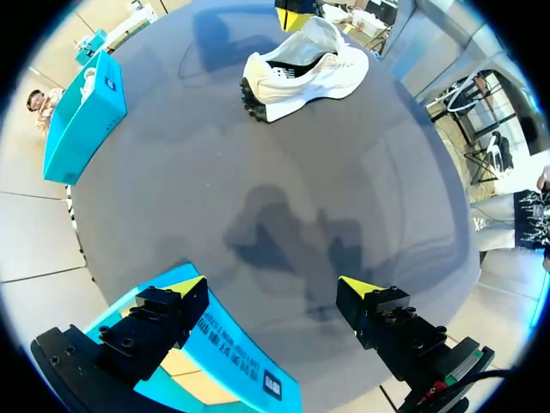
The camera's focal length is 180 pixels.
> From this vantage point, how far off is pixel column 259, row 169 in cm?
Depth: 29.1 centimetres.
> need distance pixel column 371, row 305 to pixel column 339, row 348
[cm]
Looks like 32.0 centimetres.
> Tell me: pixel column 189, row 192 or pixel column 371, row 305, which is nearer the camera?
Pixel column 371, row 305 is nearer.
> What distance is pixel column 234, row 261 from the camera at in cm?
Roughly 28.4 centimetres from the viewpoint.
